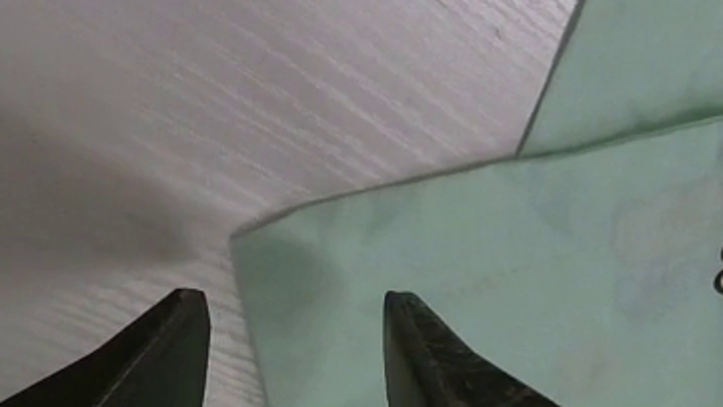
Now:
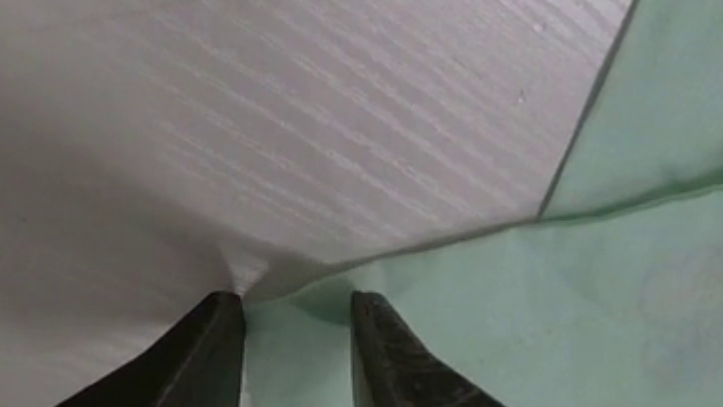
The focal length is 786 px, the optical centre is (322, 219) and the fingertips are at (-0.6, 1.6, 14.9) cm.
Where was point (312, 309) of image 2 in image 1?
[301, 236]
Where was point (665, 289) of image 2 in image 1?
[635, 227]
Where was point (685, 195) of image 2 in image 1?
[652, 134]
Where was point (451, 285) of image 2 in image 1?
[434, 219]
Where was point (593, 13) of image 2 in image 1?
out of view
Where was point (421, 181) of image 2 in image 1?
[405, 114]
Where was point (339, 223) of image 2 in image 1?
[327, 154]
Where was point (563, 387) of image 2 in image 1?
[543, 324]
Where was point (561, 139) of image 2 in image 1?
[537, 77]
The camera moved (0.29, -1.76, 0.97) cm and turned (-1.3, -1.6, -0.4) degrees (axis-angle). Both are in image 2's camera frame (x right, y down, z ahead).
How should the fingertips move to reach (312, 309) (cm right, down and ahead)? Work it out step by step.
Match in image 1: (301, 236)
Lens distortion: small
With the camera's turn undone = (301, 236) rotated by (1.3, 1.6, 0.4) degrees = (323, 218)
Parallax in y = 218 - 309 = -91 px
Pixels from centre = 218 - 219 = -1 px
Depth = (focal length * move down - pixels from centre * move ahead) / parallax = (786 * (-1.76) - (-1) * 0.97) / (-91) = (-1383.36 - (-0.97)) / (-91) = -1382.39 / (-91) = 15.2 cm
Right of the camera = (x - centre x) * depth / focal length = (312 - 322) * 15.2 / 786 = -0.2 cm
Down from the camera = (y - centre y) * depth / focal length = (309 - 219) * 15.2 / 786 = 1.7 cm
Offset = (right, down, depth) - fingertips = (-0.2, 1.7, 15.2) - (-0.6, 1.6, 14.9) = (0.4, 0.1, 0.3) cm
Would closing now pinch that exact spot? yes
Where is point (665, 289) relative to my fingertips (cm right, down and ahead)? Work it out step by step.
Match in image 1: (635, 227)
Lens distortion: small
With the camera's turn undone = (635, 227) rotated by (1.3, 1.6, 0.4) degrees = (661, 211)
Parallax in y = 211 - 289 = -78 px
Pixels from centre = 211 - 219 = -8 px
Depth = (focal length * move down - pixels from centre * move ahead) / parallax = (786 * (-1.76) - (-8) * 0.97) / (-78) = (-1383.36 - (-7.76)) / (-78) = -1375.6 / (-78) = 17.6 cm
Right of the camera = (x - centre x) * depth / focal length = (665 - 322) * 17.6 / 786 = 7.7 cm
Down from the camera = (y - centre y) * depth / focal length = (289 - 219) * 17.6 / 786 = 1.6 cm
Offset = (right, down, depth) - fingertips = (7.7, 1.6, 17.6) - (-0.6, 1.6, 14.9) = (8.3, 0.0, 2.7) cm
Would closing now pinch that exact spot? no
